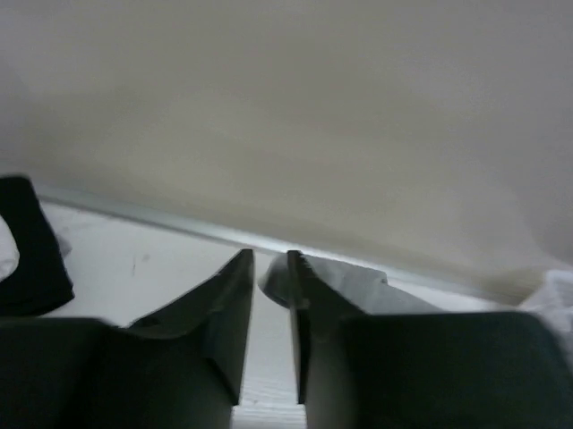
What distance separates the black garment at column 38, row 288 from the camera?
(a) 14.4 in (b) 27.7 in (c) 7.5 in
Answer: a
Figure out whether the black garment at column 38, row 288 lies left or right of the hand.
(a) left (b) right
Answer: a
